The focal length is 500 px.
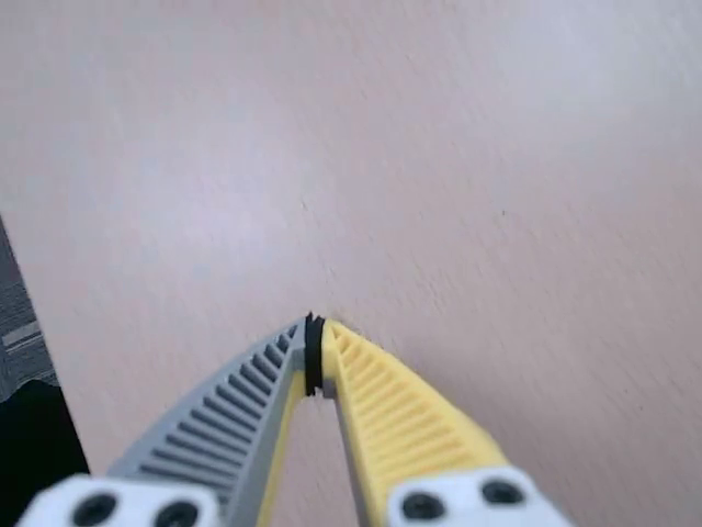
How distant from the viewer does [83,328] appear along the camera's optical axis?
6.87 inches

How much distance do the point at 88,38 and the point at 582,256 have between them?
18.6 centimetres

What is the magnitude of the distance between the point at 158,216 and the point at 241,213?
0.098 feet

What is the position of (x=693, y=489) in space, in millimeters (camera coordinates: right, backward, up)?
(106, -147, -69)

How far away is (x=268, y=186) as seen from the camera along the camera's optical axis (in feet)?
0.558

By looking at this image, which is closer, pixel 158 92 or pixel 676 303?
pixel 676 303

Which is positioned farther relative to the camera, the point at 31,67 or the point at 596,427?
the point at 31,67

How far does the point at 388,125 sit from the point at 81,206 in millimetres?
111

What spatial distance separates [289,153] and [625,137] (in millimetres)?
108

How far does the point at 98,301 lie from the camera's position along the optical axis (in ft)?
0.573

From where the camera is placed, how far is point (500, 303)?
15.8 centimetres

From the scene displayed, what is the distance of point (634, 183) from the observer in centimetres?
15.6

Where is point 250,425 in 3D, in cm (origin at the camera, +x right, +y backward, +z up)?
(-1.6, -9.0, -3.0)

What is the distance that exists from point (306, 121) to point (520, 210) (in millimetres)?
76

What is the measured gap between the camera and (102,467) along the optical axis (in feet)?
0.557

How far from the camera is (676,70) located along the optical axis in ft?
0.518

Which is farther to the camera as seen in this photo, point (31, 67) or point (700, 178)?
point (31, 67)

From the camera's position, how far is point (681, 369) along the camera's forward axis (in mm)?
151

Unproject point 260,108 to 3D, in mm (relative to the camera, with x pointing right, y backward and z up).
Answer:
(-27, -172, 51)

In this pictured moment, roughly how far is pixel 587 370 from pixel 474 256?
48 millimetres

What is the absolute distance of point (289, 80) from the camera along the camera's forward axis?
0.171m
